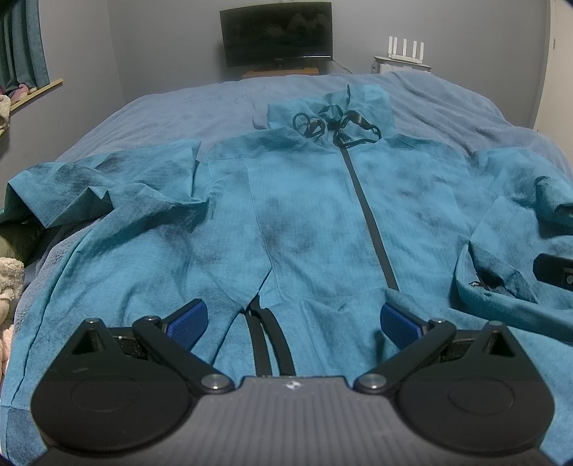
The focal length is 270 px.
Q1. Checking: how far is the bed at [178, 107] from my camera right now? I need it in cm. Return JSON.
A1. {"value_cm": 81.5}

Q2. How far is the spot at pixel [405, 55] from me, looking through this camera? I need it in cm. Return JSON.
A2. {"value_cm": 162.0}

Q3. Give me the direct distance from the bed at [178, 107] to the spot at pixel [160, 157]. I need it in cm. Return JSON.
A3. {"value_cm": 55.8}

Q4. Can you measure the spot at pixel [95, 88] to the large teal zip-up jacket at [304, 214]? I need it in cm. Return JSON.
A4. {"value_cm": 247.1}

